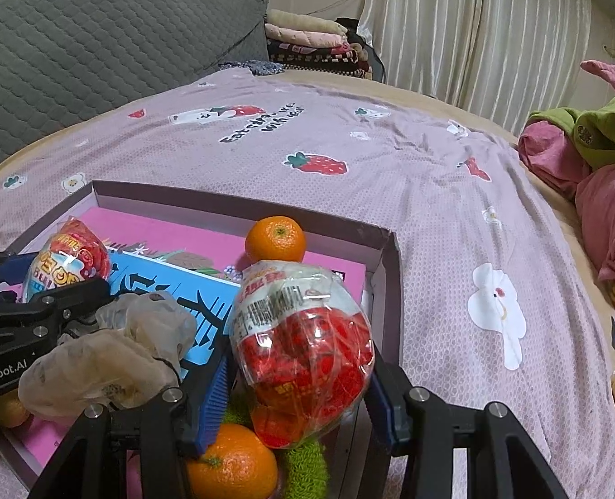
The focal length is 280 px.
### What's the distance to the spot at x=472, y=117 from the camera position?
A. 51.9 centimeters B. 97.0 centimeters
B

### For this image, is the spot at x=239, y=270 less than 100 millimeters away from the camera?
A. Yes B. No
B

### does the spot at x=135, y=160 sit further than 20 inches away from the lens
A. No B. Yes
A

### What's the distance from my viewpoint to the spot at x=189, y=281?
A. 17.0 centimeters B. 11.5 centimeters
A

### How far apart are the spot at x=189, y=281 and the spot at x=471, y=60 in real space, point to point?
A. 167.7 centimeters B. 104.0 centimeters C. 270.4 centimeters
C

